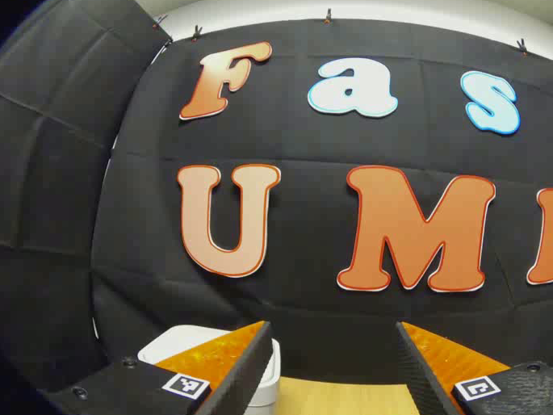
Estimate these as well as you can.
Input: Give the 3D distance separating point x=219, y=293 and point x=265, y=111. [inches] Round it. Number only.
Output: 23
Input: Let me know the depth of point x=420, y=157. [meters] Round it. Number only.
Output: 0.55
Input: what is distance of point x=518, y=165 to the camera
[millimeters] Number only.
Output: 467
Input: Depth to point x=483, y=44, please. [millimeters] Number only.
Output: 511
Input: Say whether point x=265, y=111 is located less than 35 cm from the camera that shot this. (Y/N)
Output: N
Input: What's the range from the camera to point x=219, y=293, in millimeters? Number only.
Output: 678
